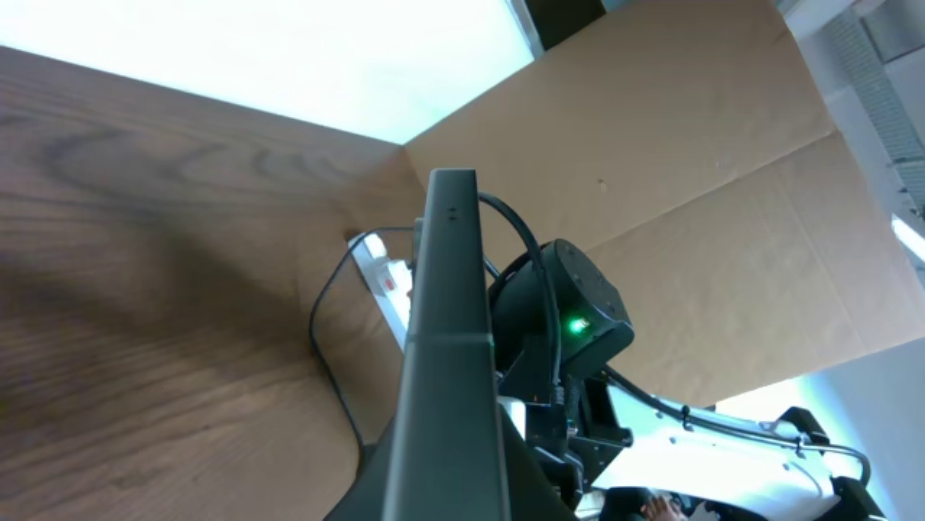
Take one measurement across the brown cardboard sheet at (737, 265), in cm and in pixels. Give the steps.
Real span ≈ 39.2 cm
Edge pixels: (704, 195), (790, 376)
Span in pixels = √((790 − 704)² + (376 − 195)²) = 200 px
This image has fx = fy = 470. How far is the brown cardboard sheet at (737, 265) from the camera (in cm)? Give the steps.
Depth = focal length × real span / span in pixels = 470 × 39.2 / 200 = 92.1 cm
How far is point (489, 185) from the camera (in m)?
1.032
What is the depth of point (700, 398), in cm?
96.0
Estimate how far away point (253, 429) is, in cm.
41.4
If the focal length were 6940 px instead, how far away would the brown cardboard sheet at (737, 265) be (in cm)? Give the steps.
Depth = focal length × real span / span in pixels = 6940 × 39.2 / 200 = 1360.2 cm
